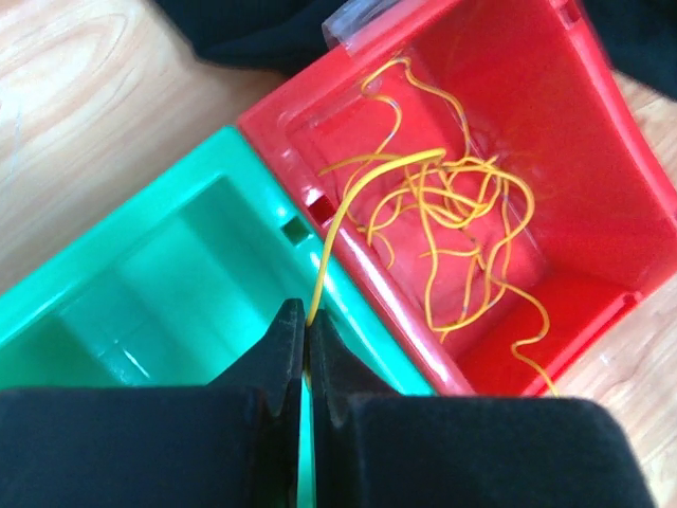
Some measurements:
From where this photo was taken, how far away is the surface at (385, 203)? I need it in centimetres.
22.2 centimetres.
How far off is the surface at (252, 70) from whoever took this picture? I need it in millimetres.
201 millimetres.
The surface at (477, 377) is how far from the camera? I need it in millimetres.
222 millimetres.
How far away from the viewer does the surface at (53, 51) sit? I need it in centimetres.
17.5 centimetres.
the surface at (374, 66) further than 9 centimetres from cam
Yes.
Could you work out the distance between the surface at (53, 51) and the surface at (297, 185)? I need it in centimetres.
12.8 centimetres.
